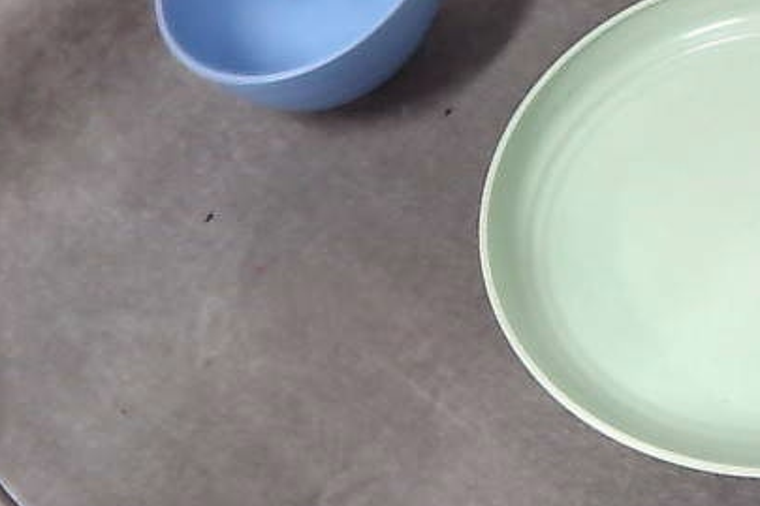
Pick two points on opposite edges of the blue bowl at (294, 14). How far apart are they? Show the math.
Actual span ≈ 12.3 cm
Edges: (157, 15), (433, 15)
Apparent span = 433 − 157 = 276 px
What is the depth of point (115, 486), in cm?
36.2
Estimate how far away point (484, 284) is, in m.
0.343
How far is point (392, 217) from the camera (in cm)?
36.8
